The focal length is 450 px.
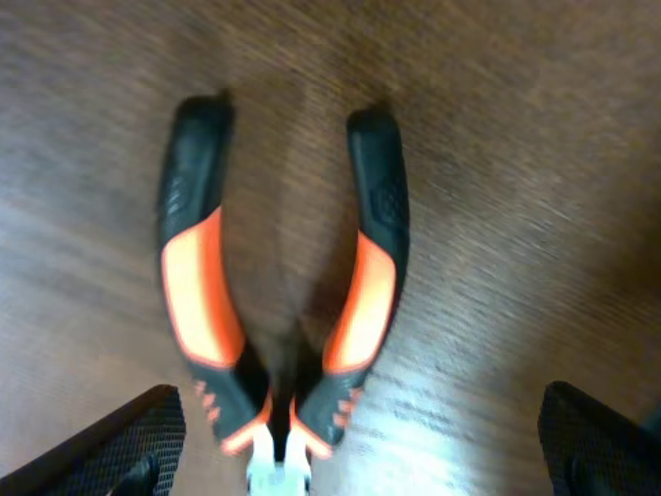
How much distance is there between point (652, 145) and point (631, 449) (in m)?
0.08

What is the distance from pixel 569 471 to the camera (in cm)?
8.0

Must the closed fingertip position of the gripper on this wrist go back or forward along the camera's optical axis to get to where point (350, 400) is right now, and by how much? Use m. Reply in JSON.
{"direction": "forward", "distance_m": 0.021}

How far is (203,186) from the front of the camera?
98 mm

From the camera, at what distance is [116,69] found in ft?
0.34

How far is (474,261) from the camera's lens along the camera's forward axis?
120 millimetres

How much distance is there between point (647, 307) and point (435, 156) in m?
0.08

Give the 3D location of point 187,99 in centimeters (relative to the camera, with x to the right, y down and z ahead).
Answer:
(-3.3, -3.4, 10.6)

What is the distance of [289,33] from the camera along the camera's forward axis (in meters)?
0.10

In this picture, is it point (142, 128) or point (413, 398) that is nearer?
point (142, 128)

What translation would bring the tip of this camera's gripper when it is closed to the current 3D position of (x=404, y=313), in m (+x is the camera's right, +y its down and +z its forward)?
(0.014, -0.015, 0.030)

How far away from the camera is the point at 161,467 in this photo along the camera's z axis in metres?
0.09

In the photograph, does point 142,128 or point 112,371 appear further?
point 112,371

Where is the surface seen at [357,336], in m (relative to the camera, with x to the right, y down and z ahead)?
(0.007, 0.021, 0.108)

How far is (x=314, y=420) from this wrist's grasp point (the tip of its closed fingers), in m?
0.03

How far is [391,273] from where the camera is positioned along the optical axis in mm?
103

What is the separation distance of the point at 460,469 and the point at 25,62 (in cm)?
16.5

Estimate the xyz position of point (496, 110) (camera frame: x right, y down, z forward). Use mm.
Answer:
(40, -33, 106)

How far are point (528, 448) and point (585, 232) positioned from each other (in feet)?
0.25

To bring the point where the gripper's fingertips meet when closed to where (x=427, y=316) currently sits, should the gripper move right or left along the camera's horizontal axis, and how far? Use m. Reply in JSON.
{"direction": "right", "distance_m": 0.021}

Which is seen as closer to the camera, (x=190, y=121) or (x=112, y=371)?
(x=190, y=121)

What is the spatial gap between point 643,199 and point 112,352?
0.15 meters

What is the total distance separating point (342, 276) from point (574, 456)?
0.07 meters

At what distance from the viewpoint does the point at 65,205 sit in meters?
0.12

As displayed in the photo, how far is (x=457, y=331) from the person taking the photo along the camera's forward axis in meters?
0.13
